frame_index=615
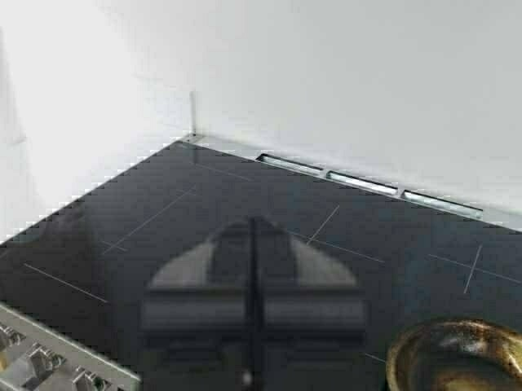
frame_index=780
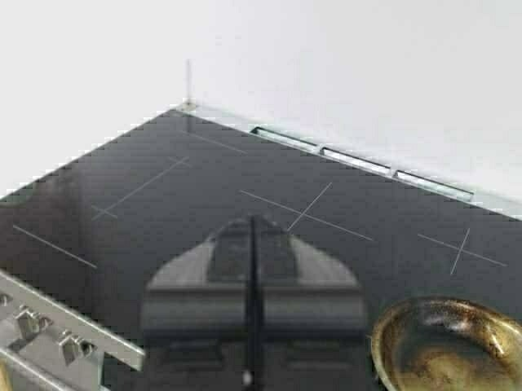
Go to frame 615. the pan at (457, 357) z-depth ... 65 centimetres
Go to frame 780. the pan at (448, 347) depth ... 65 centimetres
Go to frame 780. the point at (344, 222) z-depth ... 83 centimetres
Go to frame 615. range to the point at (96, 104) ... 118 centimetres
